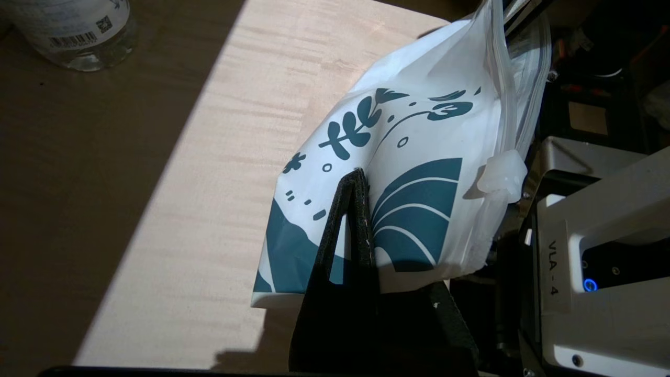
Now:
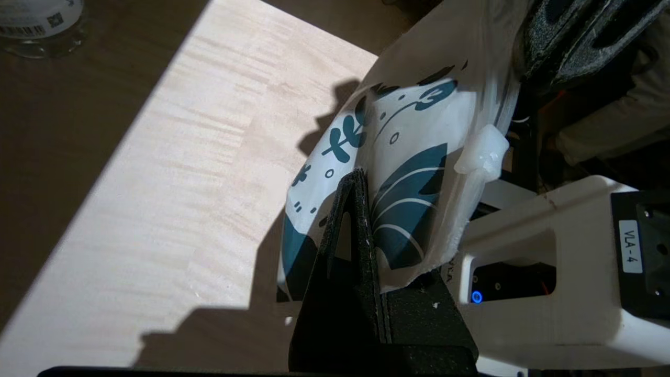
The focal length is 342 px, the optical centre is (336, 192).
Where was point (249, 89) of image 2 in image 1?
[302, 71]
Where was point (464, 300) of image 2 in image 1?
[579, 289]
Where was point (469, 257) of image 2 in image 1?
[576, 237]
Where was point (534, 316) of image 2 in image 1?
out of view
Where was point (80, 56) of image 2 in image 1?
[133, 63]
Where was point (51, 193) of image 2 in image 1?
[115, 201]
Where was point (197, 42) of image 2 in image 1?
[243, 31]
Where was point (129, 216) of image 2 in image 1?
[193, 217]
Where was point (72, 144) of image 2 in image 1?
[131, 149]
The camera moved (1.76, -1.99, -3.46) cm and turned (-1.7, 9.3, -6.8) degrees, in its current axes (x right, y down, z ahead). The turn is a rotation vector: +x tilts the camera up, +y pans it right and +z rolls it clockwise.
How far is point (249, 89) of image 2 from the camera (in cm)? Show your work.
In image 1: (302, 71)
Lens distortion: small
Corrected for the turn = (302, 71) rotated by (1.7, -9.3, 6.8) degrees = (260, 49)
Shift in y = 49 - 89 = -40 px
Pixels from centre = 49 - 192 = -143 px
Depth = (focal length * move down - pixels from centre * move ahead) / shift = (342 * (-1.99) - (-143) * (-3.46)) / (-40) = (-680.58 - 494.78) / (-40) = -1175.36 / (-40) = 29.4 cm
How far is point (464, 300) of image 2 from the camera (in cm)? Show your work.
In image 1: (579, 289)
Lens distortion: small
Corrected for the turn = (579, 289) rotated by (1.7, -9.3, 6.8) degrees = (491, 292)
Shift in x = 491 - 464 = 27 px
Pixels from centre = 491 - 336 = 155 px
Depth = (focal length * move right - pixels from centre * move ahead) / shift = (342 * 1.76 - 155 * (-3.46)) / 27 = (601.92 - (-536.3)) / 27 = 1138.22 / 27 = 42.2 cm
